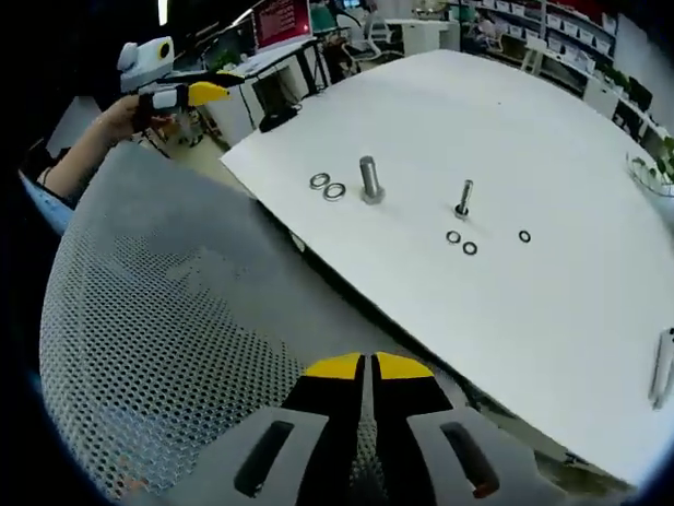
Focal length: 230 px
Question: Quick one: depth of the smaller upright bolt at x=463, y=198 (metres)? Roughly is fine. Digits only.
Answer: 0.24

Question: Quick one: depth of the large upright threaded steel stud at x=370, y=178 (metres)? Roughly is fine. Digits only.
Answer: 0.28

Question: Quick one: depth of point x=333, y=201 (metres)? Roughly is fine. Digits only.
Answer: 0.34

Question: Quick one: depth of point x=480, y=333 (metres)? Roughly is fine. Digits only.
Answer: 0.20

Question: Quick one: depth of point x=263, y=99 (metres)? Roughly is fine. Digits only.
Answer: 1.95

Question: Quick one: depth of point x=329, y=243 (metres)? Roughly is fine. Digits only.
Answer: 0.30

